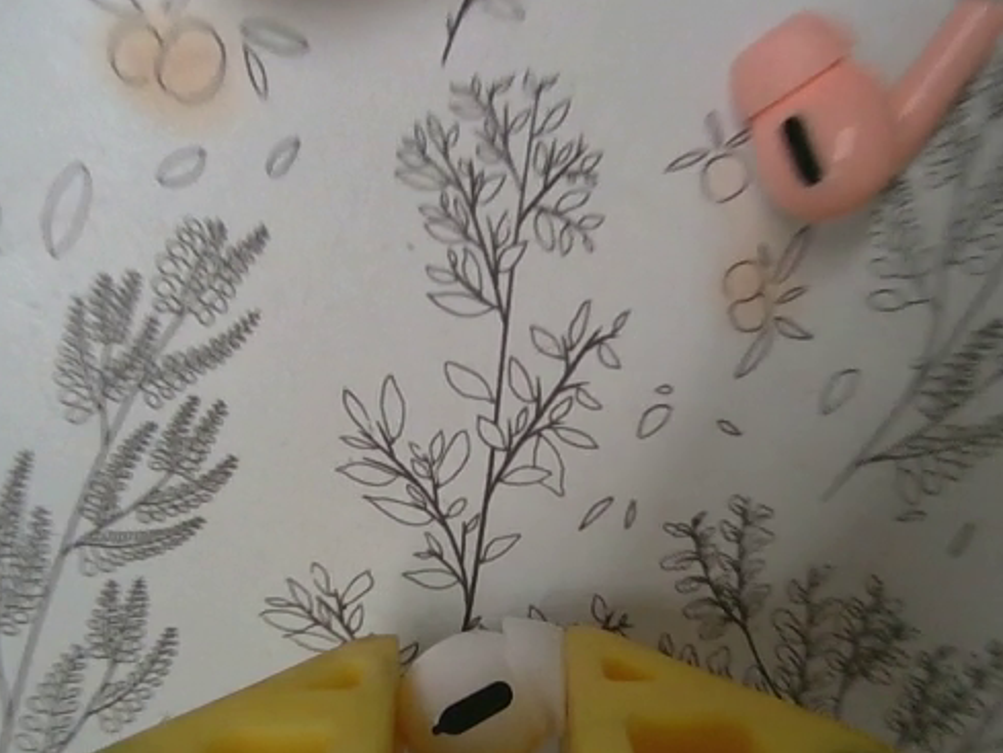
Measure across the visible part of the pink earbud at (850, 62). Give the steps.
Actual span ≈ 2.0 cm
Edges: (803, 15), (926, 139)
Apparent span = √((926 − 803)² + (139 − 15)²) = 175 px
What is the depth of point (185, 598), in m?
0.105
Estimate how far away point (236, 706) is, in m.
0.074
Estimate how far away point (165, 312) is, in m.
0.098
